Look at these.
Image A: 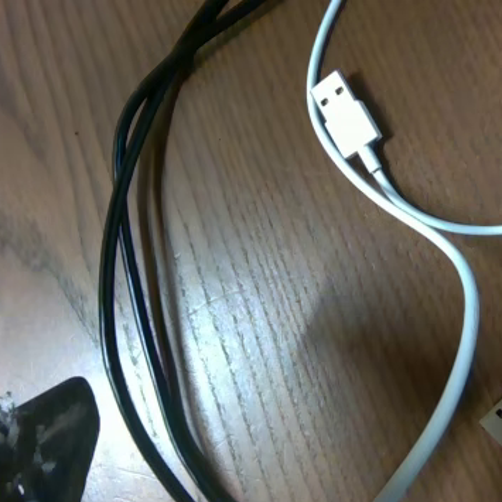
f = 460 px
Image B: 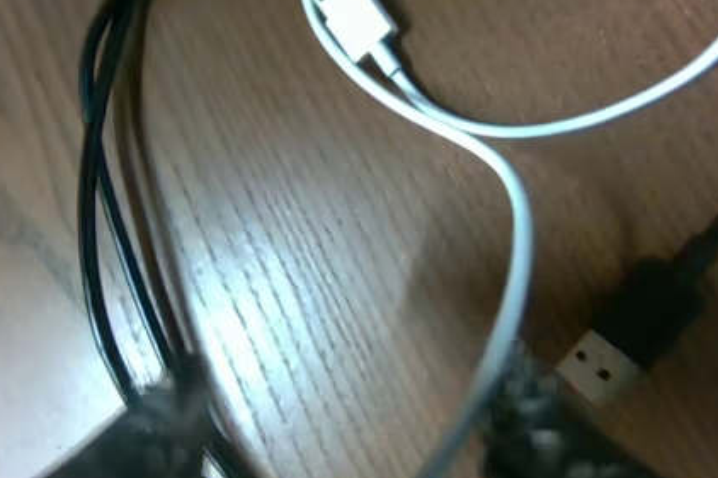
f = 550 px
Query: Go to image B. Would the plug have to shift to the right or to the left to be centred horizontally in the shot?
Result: left
